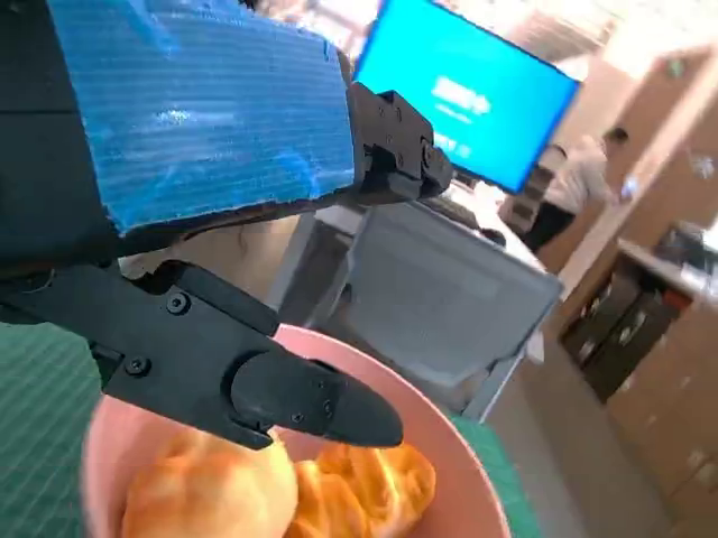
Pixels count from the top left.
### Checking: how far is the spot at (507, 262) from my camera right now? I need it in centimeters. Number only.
90.2

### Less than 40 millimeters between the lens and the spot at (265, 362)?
nope

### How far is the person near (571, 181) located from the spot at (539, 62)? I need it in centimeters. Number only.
268.3

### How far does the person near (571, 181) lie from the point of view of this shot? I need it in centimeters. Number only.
344.7

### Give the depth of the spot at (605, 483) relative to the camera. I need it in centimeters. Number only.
183.7

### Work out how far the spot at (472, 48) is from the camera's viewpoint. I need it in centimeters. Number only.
104.2

